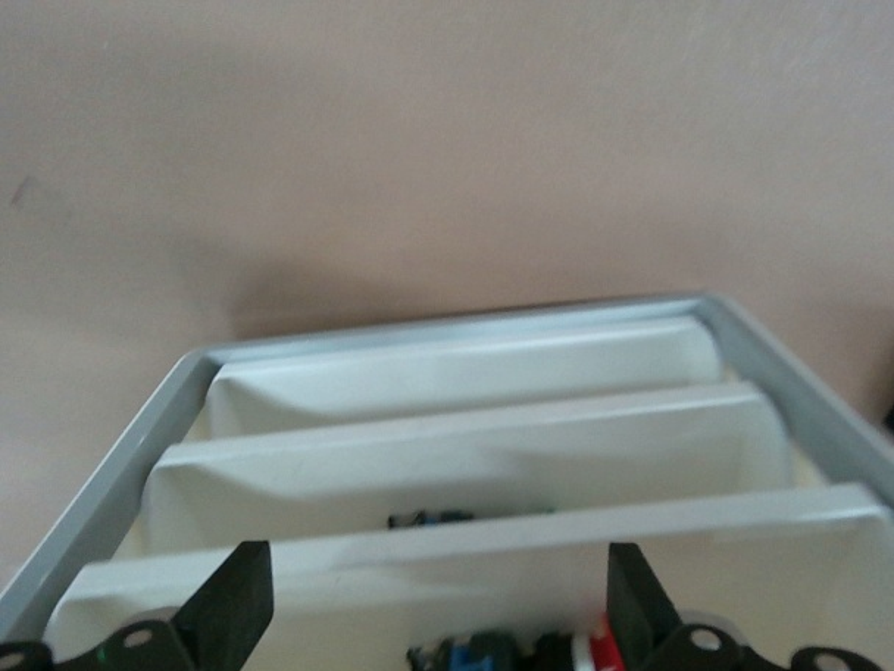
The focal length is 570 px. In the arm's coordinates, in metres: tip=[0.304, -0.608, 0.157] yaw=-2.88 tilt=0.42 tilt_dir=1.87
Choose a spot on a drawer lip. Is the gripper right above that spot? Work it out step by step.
Drawer lip: pixel (847, 448)
Spot straight below the gripper: (440, 556)
Error right in the image ≈ 0.139 m
Error up in the image ≈ 0.012 m
Image right, in the arm's axes = (cos(yaw), sin(yaw)) = (cos(-2.88), sin(-2.88)) = (-0.966, -0.259)
Image up, in the arm's axes = (-sin(yaw), cos(yaw)) = (0.259, -0.966)
Move = error right · image right + error up · image up = 0.139 · (-0.966, -0.259) + 0.012 · (0.259, -0.966) = (-0.131, -0.048) m
New position = tip + move = (0.304, -0.608) + (-0.131, -0.048) = (0.173, -0.656) m
Distance to move = √((-0.131)² + (-0.048)²) = 0.140 m
Lined up (within 0.02 m)? 0.140 ≥ 0.02, so no
